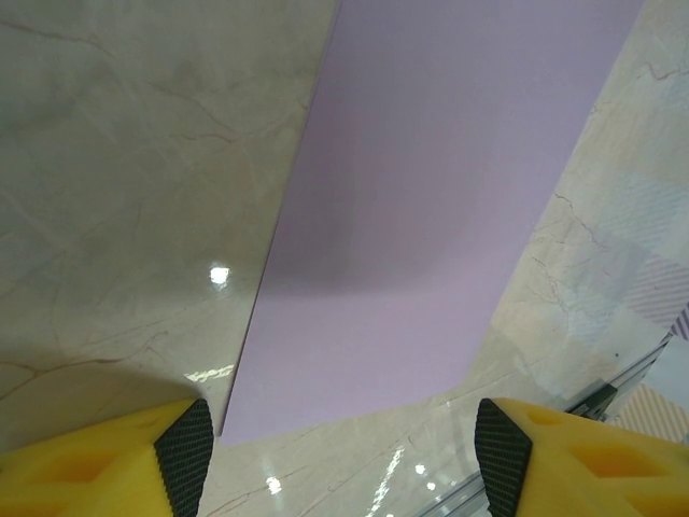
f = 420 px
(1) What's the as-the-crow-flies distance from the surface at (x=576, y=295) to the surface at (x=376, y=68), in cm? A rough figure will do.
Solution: I'd say 19cm.
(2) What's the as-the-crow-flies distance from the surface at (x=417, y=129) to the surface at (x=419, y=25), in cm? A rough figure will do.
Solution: I'd say 2cm.
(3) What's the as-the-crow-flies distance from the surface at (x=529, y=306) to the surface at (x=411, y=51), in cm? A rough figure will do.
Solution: I'd say 14cm.
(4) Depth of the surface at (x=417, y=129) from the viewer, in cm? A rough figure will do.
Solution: Around 9cm.
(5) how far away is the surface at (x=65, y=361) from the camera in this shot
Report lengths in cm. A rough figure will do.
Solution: About 7cm from the camera.
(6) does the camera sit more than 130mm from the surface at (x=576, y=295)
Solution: Yes.
